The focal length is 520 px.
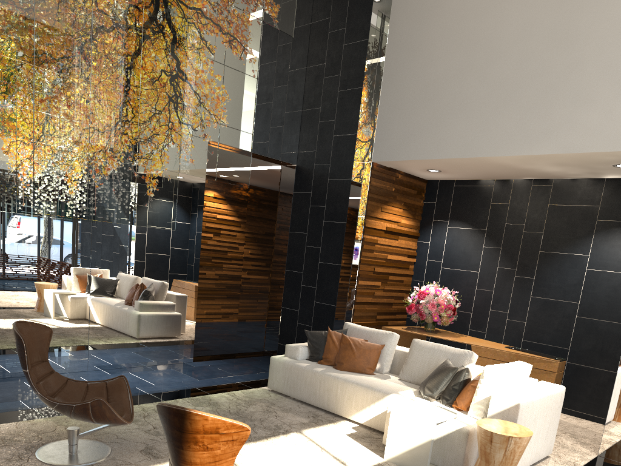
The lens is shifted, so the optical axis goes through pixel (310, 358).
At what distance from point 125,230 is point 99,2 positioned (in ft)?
7.17

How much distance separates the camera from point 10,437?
3.88 metres

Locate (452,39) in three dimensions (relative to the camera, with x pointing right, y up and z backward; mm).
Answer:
(1567, 3519, -5761)

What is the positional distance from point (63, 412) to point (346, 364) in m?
2.84

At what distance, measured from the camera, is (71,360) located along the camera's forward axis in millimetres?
5779

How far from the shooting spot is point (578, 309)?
6255 millimetres

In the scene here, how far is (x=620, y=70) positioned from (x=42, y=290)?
5907 mm

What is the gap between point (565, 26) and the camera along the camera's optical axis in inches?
196

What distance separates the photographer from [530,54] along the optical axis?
5211 mm

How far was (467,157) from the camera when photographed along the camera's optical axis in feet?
18.8

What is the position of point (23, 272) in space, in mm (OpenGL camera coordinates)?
(-2874, 868, -5245)

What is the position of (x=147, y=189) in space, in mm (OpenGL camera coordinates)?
(-1564, 1623, -5022)

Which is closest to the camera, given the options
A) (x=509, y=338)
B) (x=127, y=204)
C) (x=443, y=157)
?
(x=127, y=204)

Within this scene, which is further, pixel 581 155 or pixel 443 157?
pixel 443 157

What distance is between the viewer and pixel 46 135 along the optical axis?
4.30 m

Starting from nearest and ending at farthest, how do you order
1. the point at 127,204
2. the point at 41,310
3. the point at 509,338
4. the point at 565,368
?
the point at 127,204, the point at 41,310, the point at 565,368, the point at 509,338

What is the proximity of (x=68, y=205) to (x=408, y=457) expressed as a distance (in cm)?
358

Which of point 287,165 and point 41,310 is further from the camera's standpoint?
point 287,165

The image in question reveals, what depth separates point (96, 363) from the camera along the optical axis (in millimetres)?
5993

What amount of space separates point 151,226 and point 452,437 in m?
3.44

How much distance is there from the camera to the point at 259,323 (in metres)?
11.2

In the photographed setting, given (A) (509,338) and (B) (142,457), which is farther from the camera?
(A) (509,338)

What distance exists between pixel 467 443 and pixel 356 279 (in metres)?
3.41
